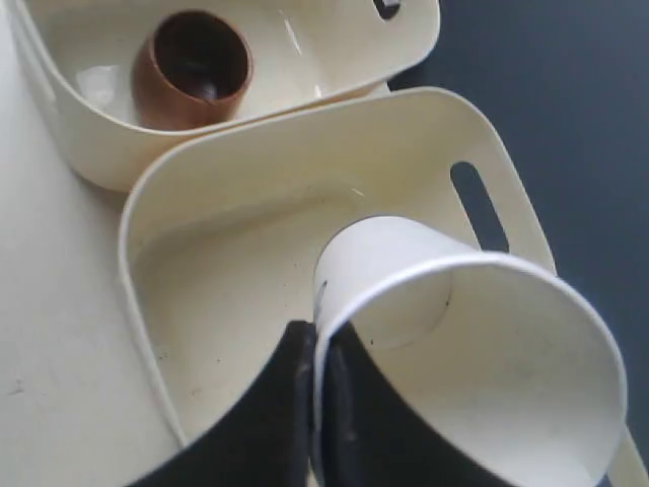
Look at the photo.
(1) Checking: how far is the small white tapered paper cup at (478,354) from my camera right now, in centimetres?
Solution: Approximately 17.5 centimetres.
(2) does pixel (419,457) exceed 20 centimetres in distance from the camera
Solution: No.
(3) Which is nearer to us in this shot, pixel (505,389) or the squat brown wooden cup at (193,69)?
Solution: Pixel (505,389).
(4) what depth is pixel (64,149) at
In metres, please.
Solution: Approximately 0.327 metres.
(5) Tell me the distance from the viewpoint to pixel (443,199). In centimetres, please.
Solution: Approximately 38.2 centimetres.
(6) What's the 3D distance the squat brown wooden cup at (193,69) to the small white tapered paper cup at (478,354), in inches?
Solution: Approximately 11.7 inches.
